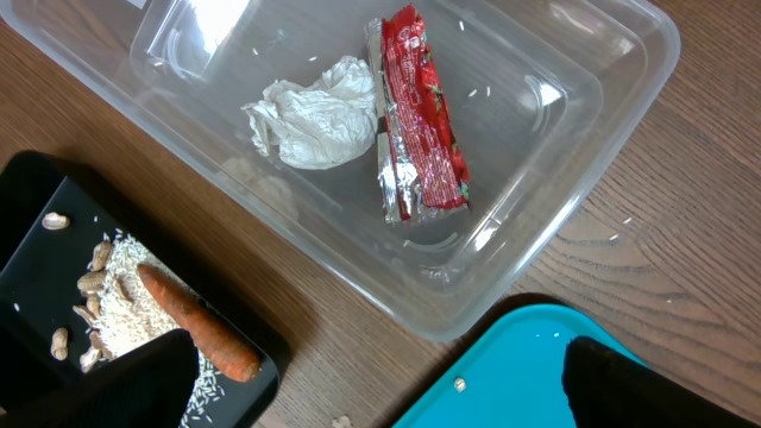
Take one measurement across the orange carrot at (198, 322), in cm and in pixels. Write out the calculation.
Real size ≈ 13.0 cm
Edges: (141, 265), (253, 377)
Size in pixels = √((253 − 141)² + (377 − 265)²) = 158 px
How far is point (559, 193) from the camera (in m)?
0.278
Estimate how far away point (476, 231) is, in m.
0.286
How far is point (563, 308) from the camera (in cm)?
27.5
